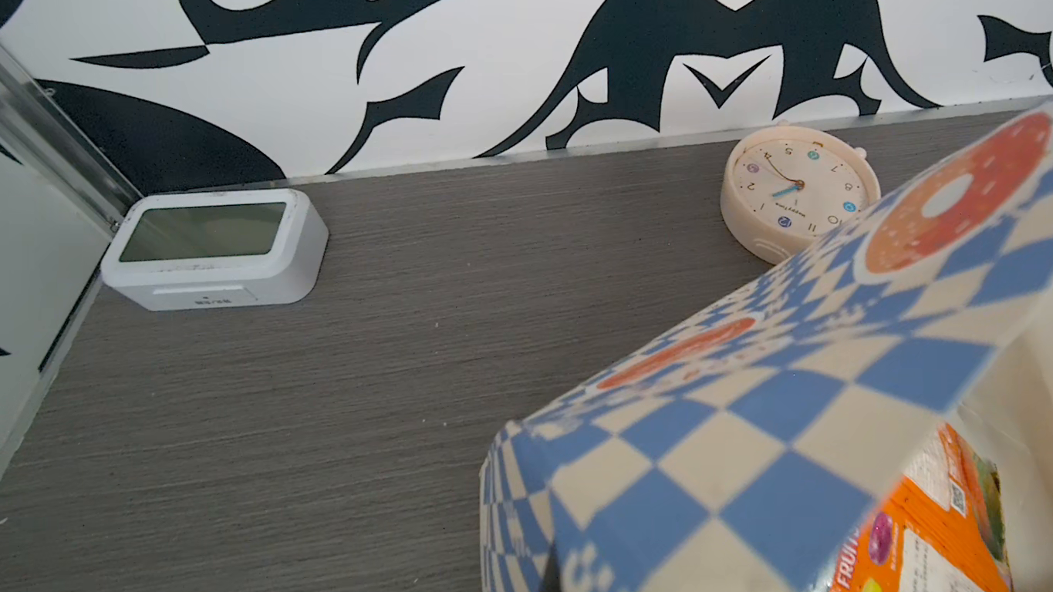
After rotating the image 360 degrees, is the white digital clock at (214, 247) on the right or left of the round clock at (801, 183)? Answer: Left.
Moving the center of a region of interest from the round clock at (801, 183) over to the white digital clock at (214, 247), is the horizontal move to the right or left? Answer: Left.
